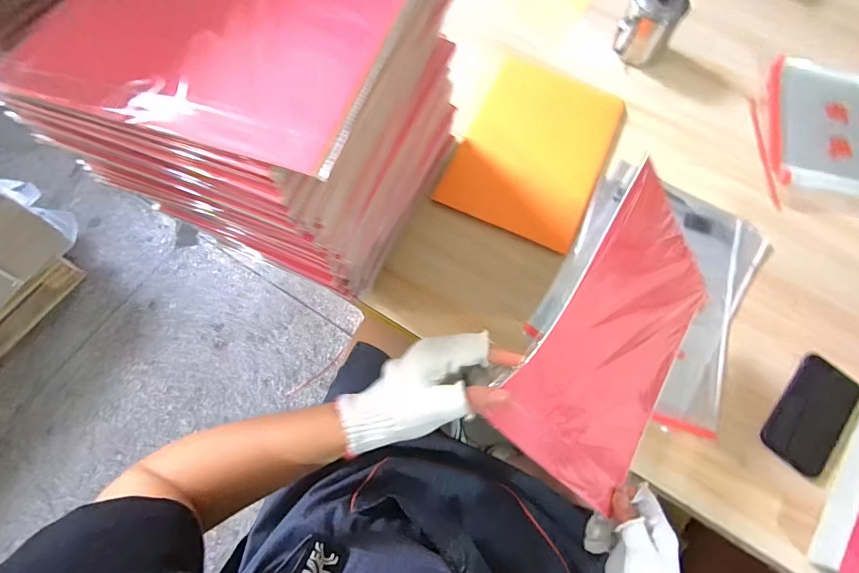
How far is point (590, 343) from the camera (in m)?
0.41
